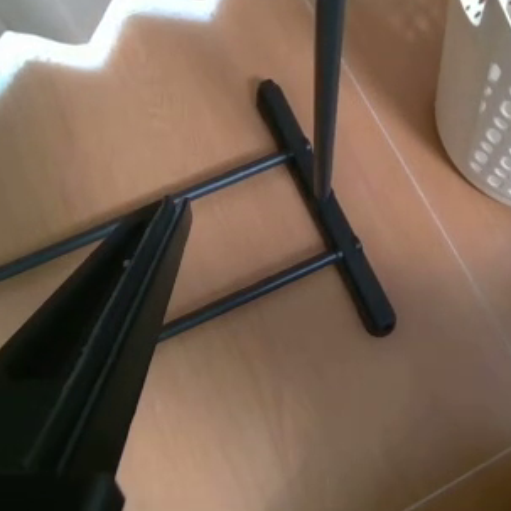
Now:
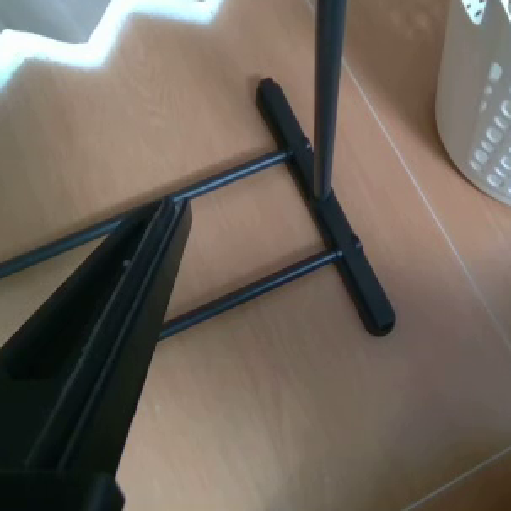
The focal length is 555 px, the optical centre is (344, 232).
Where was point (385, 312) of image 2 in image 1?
[386, 313]
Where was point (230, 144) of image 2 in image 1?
[230, 145]
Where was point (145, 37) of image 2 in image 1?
[145, 39]
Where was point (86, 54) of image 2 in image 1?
[87, 56]
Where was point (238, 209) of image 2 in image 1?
[239, 211]
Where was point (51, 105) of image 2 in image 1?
[52, 107]
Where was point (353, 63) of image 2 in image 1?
[353, 64]
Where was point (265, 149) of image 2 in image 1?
[265, 150]
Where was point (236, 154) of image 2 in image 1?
[237, 156]
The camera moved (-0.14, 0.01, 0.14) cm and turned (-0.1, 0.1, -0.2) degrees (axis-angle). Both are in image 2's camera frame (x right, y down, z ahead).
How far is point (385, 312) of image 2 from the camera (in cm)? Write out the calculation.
Same point in image 1: (386, 313)
Lens distortion: small
With the camera's turn undone = (386, 313) rotated by (0.1, -0.1, 0.2) degrees = (385, 312)
Disparity in x = 385 − 385 = 0 px, too small to triangulate
Estimated depth ≈ 71.2 cm
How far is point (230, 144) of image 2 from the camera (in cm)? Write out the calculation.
Same point in image 1: (230, 145)
Lens distortion: small
With the camera's turn undone = (230, 145) rotated by (0.1, -0.1, 0.2) degrees = (229, 144)
Disparity in x = 229 − 230 = -1 px, too small to triangulate
Estimated depth ≈ 80.6 cm
